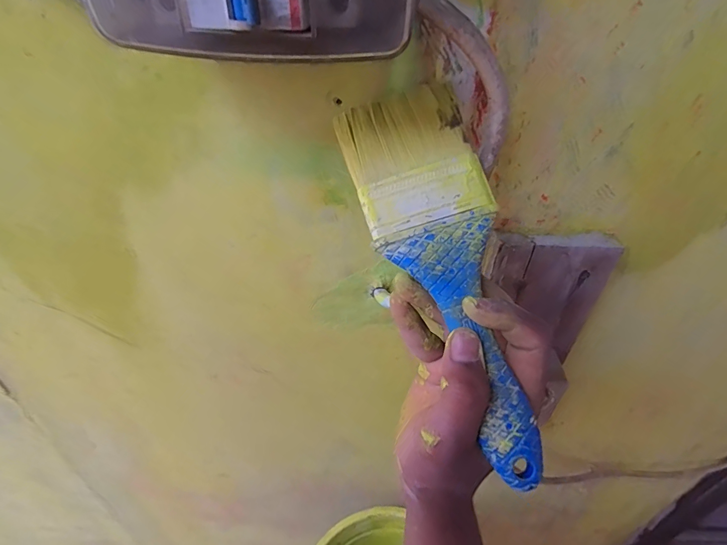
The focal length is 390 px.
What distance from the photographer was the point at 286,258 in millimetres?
323

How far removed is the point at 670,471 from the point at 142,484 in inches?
29.95

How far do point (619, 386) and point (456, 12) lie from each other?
0.432m

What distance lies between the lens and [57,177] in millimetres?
290

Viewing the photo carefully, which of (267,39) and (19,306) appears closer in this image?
(267,39)

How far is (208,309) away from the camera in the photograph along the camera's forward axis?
362 millimetres

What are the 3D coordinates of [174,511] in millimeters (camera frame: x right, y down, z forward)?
(-310, 394, 640)

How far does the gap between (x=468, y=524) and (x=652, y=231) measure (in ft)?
0.843

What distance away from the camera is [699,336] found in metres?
0.387

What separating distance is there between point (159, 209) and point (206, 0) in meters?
0.193

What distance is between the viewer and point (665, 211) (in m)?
0.294

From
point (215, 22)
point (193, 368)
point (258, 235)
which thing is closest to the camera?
point (215, 22)

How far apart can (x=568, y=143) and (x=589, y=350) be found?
23.3 cm

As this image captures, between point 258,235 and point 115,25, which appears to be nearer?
point 115,25

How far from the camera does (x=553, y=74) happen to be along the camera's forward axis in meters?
0.236

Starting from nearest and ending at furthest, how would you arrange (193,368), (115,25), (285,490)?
1. (115,25)
2. (193,368)
3. (285,490)

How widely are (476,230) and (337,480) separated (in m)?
0.497

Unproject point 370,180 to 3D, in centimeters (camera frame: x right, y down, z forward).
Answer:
(0.4, -5.2, 22.0)

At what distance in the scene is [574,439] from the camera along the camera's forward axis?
497 mm

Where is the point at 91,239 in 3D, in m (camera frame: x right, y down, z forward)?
(-0.220, -0.027, 0.315)

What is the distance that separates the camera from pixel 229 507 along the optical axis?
645mm

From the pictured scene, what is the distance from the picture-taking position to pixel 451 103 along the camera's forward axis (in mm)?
230
